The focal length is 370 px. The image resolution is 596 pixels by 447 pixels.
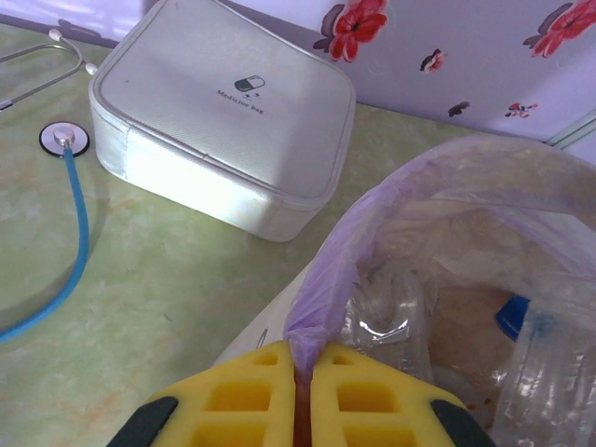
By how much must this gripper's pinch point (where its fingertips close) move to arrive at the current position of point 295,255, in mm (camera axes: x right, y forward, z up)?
(-4, 346, -9)

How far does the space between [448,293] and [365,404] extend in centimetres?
17.1

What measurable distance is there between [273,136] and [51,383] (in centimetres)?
29.8

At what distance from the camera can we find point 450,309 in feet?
0.744

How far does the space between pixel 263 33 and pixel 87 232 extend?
30.8cm

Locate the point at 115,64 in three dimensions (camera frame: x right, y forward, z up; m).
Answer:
(-0.175, 0.347, 0.152)

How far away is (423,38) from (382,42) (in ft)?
0.204

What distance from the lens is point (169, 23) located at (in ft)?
1.294

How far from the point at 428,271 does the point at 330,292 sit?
5.42 inches

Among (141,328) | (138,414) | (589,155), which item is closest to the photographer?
(138,414)

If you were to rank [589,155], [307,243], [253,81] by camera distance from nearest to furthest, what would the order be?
[253,81] < [307,243] < [589,155]

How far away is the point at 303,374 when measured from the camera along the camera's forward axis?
76 millimetres

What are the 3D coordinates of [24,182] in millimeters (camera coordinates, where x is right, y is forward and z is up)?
(-268, 355, 39)

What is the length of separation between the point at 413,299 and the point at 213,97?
28.7cm

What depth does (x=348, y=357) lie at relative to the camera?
80 millimetres

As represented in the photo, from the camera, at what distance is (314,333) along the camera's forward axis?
0.082m

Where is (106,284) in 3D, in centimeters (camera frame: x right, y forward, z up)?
(-18.2, 34.6, -5.8)

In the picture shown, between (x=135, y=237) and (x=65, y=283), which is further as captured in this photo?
(x=135, y=237)

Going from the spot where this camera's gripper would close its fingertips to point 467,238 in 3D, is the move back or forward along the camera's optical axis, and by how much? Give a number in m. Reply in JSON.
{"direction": "forward", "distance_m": 0.099}

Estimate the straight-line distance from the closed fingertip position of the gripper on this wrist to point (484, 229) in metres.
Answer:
0.136

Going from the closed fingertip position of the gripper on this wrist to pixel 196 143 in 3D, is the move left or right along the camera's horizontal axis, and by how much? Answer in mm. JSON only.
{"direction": "left", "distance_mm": 97}

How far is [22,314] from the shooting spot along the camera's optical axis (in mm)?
310

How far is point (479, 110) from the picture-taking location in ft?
2.307

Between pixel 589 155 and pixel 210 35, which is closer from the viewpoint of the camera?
pixel 210 35

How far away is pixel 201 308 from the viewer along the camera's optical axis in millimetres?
372

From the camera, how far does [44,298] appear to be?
32.1 cm
